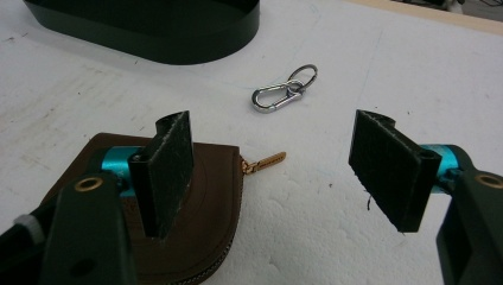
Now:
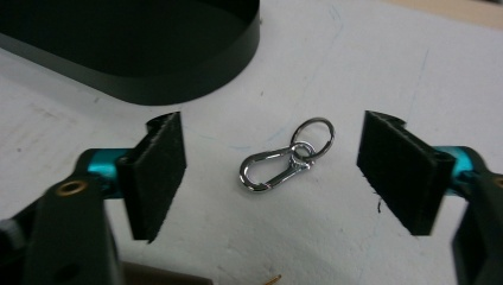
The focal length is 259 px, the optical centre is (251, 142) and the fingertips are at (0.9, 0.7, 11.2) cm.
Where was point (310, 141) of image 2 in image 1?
[300, 79]
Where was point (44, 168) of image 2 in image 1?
[100, 103]
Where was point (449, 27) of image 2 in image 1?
[396, 18]
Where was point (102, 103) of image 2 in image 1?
[141, 64]
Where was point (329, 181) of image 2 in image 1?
[315, 106]
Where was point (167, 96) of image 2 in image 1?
[192, 57]
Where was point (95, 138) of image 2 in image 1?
[138, 85]
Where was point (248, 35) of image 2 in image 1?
[251, 17]
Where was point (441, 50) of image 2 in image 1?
[391, 31]
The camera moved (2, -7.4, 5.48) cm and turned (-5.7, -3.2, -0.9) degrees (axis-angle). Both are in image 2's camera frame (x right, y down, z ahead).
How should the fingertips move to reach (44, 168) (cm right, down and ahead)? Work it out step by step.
In image 1: (100, 103)
Lens distortion: small
Without the rotation = (100, 103) rotated by (5.7, 3.2, 0.9) degrees = (117, 76)
Shift in y = 76 − 168 = -92 px
Pixels from centre = 76 − 142 = -66 px
Depth = (focal length × move down − pixels from centre × move ahead) ÷ shift = (259 × (-7.4) − (-66) × 5.48) ÷ (-92) = (-1916.6 − (-361.68)) ÷ (-92) = -1554.92 ÷ (-92) = 16.9 cm
Right of the camera = (x − centre x) × depth ÷ focal length = (44 − 251) × 16.9 ÷ 259 = -13.5 cm
Down from the camera = (y − centre y) × depth ÷ focal length = (168 − 142) × 16.9 ÷ 259 = 1.7 cm
From the fingertips = (right, down, depth) − fingertips = (-13.5, 1.7, 16.9) − (0.9, 0.7, 11.2) = (-14.4, 1.0, 5.7) cm
Between the fingers? no
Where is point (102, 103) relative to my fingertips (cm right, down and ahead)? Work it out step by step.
In image 1: (141, 64)
Lens distortion: small
Without the rotation = (141, 64) rotated by (5.7, 3.2, 0.9) degrees = (156, 35)
Shift in y = 35 − 103 = -68 px
Pixels from centre = 35 − 142 = -107 px
Depth = (focal length × move down − pixels from centre × move ahead) ÷ shift = (259 × (-7.4) − (-107) × 5.48) ÷ (-68) = (-1916.6 − (-586.36)) ÷ (-68) = -1330.24 ÷ (-68) = 19.6 cm
Right of the camera = (x − centre x) × depth ÷ focal length = (102 − 251) × 19.6 ÷ 259 = -11.3 cm
Down from the camera = (y − centre y) × depth ÷ focal length = (103 − 142) × 19.6 ÷ 259 = -3.0 cm
From the fingertips = (right, down, depth) − fingertips = (-11.3, -3.0, 19.6) − (0.9, 0.7, 11.2) = (-12.2, -3.7, 8.4) cm
Between the fingers? no
